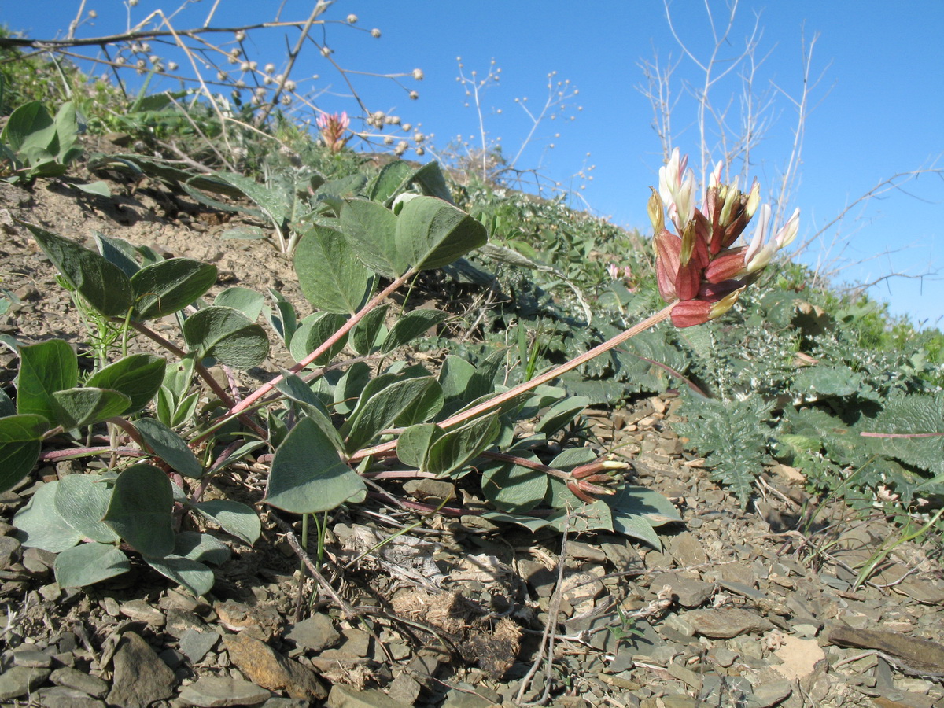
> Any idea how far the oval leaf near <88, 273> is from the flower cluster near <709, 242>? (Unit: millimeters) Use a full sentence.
Measured point to point, the oval leaf near <88, 273> and the flower cluster near <709, 242> are 216 mm apart.
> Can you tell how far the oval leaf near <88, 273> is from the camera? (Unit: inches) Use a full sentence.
The camera sees the oval leaf near <88, 273> at a depth of 11.9 in.
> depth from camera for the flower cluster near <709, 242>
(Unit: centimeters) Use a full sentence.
The estimated depth of the flower cluster near <709, 242> from the camera is 29.6 cm.
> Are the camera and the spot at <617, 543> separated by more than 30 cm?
yes
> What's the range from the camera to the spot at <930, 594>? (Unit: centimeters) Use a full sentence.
Measured from the camera, the spot at <930, 594> is 44.8 cm away.
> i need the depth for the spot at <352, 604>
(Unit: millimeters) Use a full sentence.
The distance between the lens and the spot at <352, 604> is 337 mm.
